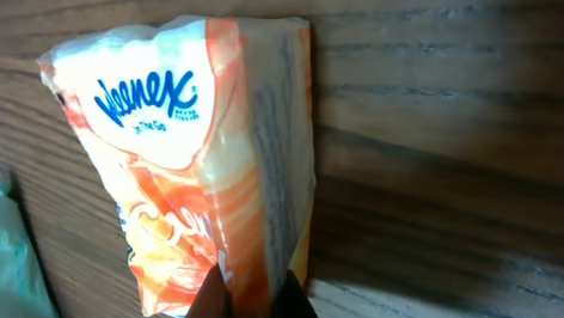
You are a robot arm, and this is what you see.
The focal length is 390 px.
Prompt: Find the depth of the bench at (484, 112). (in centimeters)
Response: 7

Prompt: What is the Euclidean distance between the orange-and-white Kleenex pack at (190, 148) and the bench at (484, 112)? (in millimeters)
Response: 53

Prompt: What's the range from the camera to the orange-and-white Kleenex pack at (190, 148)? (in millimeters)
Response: 68

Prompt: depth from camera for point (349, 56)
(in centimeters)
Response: 8

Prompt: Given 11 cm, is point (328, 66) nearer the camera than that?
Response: yes

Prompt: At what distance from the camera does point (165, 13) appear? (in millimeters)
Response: 95

